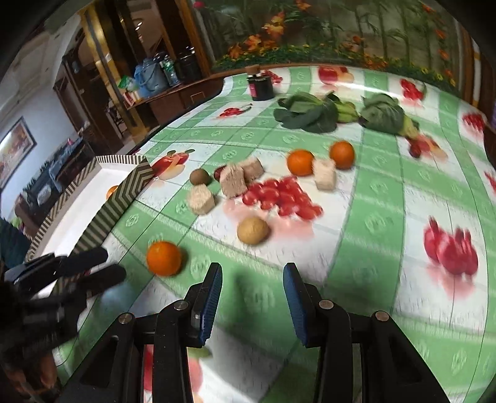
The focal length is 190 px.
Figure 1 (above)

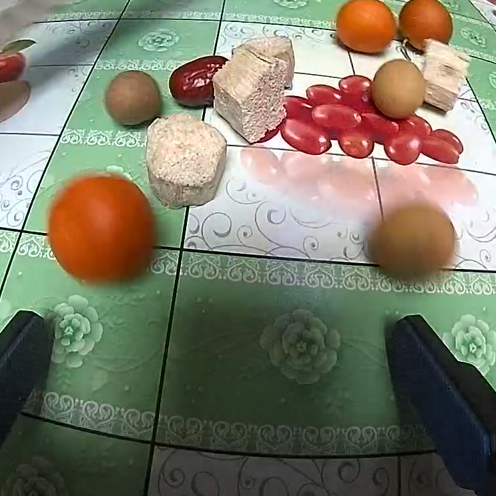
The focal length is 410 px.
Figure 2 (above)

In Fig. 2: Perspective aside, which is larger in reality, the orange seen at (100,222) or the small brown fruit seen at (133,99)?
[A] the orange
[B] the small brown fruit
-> A
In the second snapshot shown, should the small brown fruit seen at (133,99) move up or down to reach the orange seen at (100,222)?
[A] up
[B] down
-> B
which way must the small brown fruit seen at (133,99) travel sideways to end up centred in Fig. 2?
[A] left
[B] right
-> B
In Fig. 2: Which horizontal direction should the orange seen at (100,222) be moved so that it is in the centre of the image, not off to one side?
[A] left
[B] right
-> B
